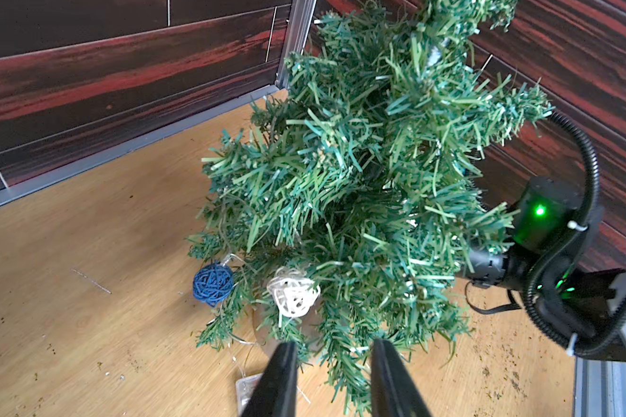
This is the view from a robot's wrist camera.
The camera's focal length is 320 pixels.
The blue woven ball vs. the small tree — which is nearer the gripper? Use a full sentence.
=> Between the blue woven ball and the small tree, the closer to the fingers is the small tree.
